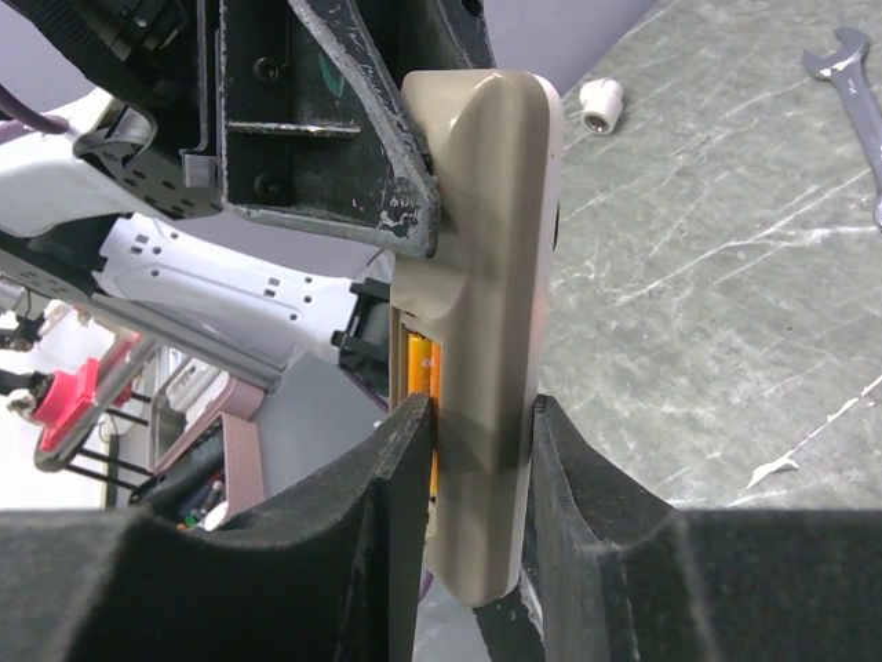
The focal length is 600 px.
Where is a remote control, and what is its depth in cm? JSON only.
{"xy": [489, 264], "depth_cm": 12.3}
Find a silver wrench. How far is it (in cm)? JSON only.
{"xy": [875, 131], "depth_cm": 44.9}
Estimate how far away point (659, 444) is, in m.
0.447
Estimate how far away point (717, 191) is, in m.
0.523
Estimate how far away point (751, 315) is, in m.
0.448
